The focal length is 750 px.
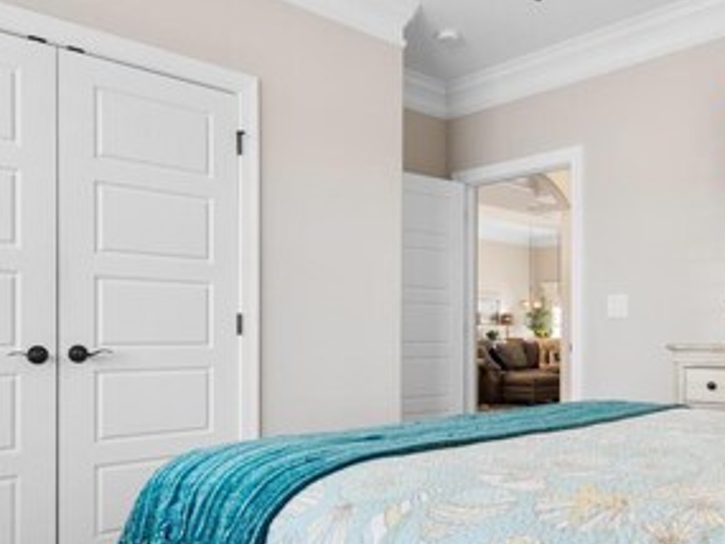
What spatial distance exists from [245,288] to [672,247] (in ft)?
7.30

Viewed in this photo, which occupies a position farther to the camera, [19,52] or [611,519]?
[19,52]

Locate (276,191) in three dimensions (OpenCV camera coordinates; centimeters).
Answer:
(-38, -36, 362)

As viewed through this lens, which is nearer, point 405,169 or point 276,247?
point 276,247

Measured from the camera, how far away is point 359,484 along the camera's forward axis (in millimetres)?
1141

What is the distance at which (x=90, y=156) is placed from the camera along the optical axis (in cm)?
310

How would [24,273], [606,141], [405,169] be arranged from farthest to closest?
[405,169] → [606,141] → [24,273]

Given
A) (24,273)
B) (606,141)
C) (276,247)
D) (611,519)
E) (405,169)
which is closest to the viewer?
(611,519)

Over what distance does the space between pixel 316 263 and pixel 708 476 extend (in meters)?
2.77

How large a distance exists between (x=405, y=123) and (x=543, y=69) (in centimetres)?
98

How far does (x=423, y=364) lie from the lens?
4857 mm

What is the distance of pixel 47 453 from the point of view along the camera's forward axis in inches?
115

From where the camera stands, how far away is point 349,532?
103cm

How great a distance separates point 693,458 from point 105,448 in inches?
95.0

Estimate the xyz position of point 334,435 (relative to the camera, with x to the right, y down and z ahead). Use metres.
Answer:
(-0.05, 0.35, 1.56)

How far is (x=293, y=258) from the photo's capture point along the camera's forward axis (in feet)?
12.0

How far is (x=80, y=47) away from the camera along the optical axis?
3.12 metres

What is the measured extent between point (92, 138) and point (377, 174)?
1.45m

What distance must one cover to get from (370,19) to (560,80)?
127 cm

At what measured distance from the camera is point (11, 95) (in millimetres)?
2948

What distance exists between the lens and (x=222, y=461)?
4.52 feet

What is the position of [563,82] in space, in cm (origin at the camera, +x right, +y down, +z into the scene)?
(124, -114, 451)
